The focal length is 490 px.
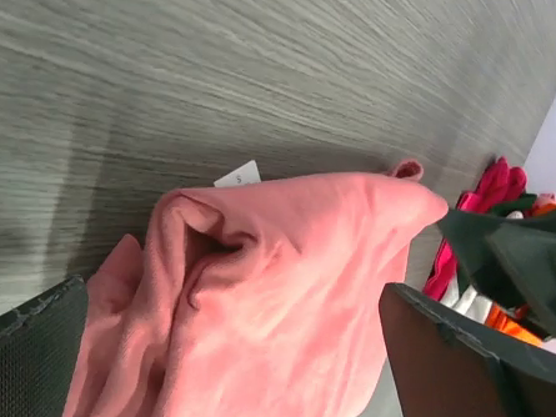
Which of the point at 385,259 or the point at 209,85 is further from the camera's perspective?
the point at 385,259

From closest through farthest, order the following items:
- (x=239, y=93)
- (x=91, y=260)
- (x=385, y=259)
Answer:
(x=91, y=260) < (x=239, y=93) < (x=385, y=259)

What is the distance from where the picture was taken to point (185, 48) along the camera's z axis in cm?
16.9

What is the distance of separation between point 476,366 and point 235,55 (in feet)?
0.465

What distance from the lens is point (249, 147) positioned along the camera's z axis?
21.6 centimetres

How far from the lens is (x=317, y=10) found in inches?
8.61

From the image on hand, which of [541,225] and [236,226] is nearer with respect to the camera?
[236,226]

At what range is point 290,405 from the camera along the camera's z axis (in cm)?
24.4

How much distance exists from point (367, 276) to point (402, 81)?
124 mm

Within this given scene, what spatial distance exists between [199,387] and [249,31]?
0.136 metres

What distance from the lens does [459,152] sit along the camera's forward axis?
458 mm

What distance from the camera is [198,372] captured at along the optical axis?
0.175 meters

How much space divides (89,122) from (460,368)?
0.123 meters

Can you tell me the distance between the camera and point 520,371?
78 millimetres

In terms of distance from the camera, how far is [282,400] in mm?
238

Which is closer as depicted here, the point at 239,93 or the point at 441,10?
the point at 239,93

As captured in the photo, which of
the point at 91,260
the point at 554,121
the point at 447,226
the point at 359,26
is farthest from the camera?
the point at 554,121

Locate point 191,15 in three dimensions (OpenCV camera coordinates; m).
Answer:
(-0.029, -0.065, 0.166)

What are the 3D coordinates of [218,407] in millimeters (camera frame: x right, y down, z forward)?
(-24, 80, 192)

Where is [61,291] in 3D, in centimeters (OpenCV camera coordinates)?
(-5.6, 2.2, 12.3)

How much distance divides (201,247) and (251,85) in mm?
76

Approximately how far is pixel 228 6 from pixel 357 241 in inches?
5.15

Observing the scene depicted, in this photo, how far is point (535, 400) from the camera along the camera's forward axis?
73 mm
